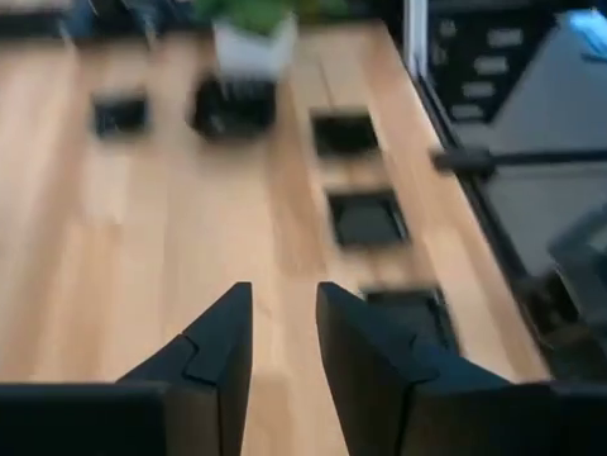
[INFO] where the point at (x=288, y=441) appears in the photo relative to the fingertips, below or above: below
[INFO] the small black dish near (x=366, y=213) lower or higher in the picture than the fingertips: higher
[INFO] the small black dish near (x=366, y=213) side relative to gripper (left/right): right
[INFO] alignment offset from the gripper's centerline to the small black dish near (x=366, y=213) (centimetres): right: 9.2 / down: 5.3
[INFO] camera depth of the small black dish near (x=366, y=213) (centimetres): 36.4
